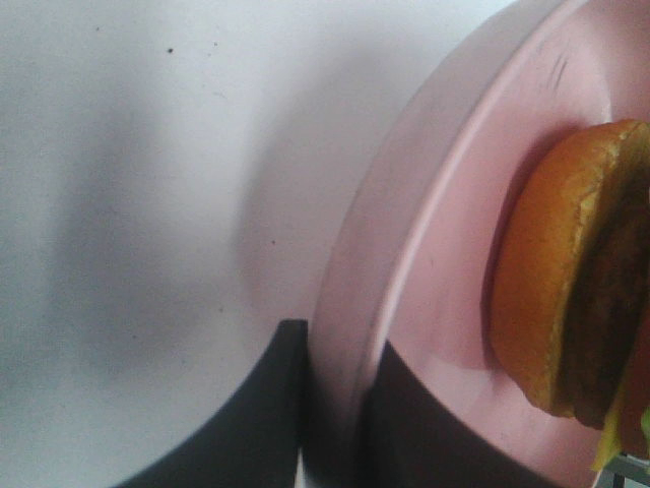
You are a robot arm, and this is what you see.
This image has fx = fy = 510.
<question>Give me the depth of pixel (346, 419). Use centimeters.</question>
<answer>Somewhere near 8.5 centimeters.</answer>
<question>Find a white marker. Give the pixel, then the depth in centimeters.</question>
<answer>I don't see any white marker in this image.</answer>
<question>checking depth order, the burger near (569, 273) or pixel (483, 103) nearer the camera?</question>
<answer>Pixel (483, 103) is in front.</answer>
